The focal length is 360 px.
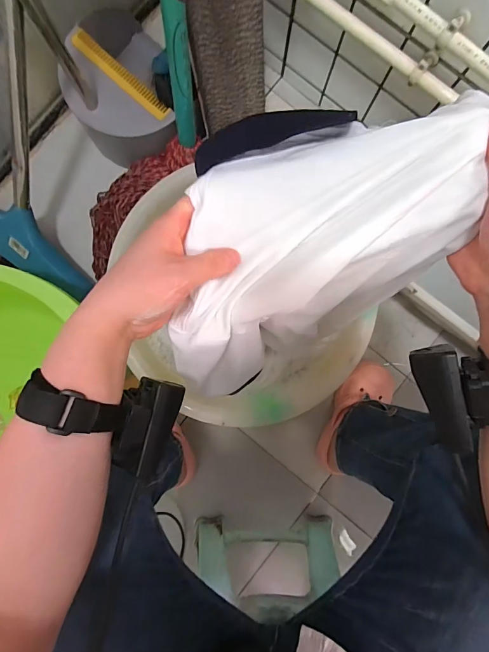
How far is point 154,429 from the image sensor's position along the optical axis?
0.861ft

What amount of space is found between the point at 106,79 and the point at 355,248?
62.0 cm

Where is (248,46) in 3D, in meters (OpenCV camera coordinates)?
(0.006, -0.433, 0.553)

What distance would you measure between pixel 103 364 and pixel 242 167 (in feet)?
0.535

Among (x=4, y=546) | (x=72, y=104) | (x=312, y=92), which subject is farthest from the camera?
(x=312, y=92)

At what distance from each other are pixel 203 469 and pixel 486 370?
0.591 m

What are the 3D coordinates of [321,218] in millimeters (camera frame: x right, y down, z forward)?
(54, -75, 248)

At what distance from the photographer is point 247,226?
0.257m

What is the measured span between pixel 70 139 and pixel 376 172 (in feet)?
2.360

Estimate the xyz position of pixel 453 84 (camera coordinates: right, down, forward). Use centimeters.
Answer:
(31.1, -35.8, 52.9)

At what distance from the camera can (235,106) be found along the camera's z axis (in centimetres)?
64.0

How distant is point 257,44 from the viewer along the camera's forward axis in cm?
55.1

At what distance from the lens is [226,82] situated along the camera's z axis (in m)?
0.598

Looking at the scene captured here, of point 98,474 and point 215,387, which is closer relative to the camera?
point 98,474

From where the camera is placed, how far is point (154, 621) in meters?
0.316

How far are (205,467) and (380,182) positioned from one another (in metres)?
0.631

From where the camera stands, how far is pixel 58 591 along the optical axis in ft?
0.716

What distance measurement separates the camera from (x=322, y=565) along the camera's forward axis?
0.586 meters

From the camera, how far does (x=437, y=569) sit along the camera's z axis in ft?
1.021

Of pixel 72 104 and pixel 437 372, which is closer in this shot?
pixel 437 372

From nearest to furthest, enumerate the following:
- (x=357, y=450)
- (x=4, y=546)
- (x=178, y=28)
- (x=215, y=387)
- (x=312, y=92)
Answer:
(x=4, y=546)
(x=215, y=387)
(x=178, y=28)
(x=357, y=450)
(x=312, y=92)

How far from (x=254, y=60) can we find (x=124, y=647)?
2.483ft
